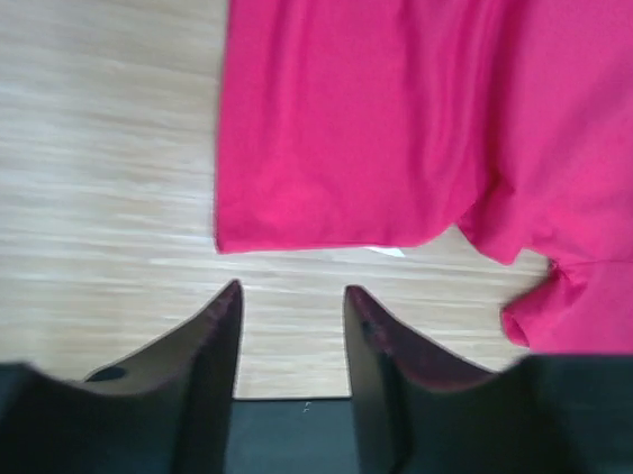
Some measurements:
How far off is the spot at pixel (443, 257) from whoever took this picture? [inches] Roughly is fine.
Close to 14 in.

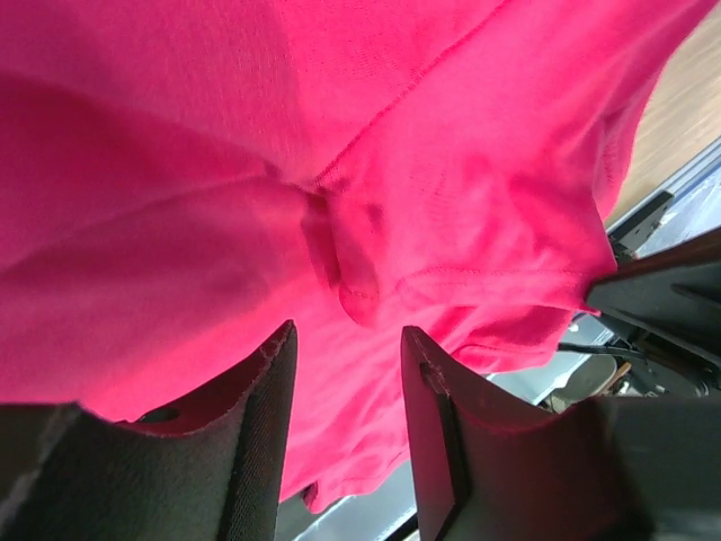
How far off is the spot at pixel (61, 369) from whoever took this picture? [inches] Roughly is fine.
Close to 5 in.

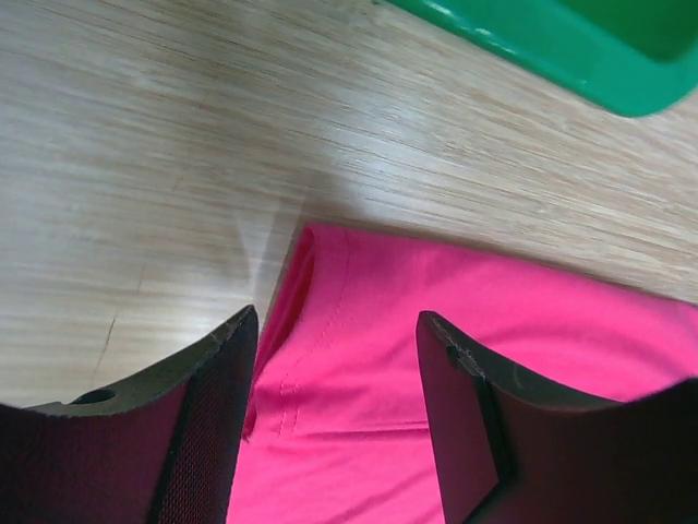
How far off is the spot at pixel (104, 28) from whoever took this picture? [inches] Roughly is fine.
Close to 4 in.

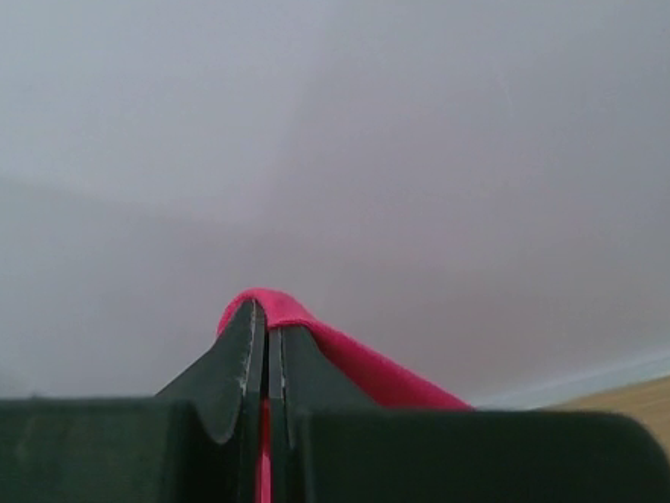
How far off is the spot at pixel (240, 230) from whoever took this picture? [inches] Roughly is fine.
Close to 28 in.

